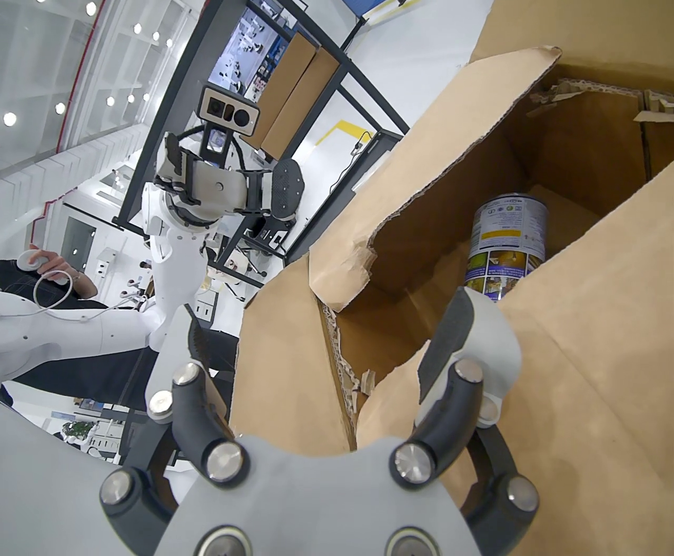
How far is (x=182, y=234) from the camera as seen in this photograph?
1.187ft

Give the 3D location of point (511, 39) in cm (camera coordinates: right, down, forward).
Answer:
(12.5, -16.6, 16.8)

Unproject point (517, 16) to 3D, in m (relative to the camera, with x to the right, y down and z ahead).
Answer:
(0.129, -0.182, 0.163)

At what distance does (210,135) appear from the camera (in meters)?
0.289

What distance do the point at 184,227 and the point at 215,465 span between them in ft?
1.178

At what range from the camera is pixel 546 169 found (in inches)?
9.94

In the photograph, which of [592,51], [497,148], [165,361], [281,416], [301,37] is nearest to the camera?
[165,361]

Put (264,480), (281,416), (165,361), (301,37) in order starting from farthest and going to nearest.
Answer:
(301,37) > (281,416) > (165,361) > (264,480)

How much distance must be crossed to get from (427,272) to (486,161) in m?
0.148

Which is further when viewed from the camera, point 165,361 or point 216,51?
point 216,51

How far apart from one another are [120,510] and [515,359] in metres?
0.111

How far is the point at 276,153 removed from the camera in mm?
730

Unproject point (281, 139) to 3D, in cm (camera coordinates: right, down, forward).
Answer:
(-15.5, -37.4, 71.5)

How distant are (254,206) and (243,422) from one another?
21.1 centimetres

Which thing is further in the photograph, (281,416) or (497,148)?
(497,148)

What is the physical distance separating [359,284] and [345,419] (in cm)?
10.4

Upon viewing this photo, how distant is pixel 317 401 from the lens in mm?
184

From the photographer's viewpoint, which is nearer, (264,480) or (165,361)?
(264,480)

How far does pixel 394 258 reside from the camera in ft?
1.085

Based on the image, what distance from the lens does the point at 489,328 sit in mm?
75

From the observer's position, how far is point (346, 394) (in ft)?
0.596

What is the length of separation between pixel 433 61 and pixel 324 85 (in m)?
1.445

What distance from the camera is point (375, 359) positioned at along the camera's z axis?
0.235m
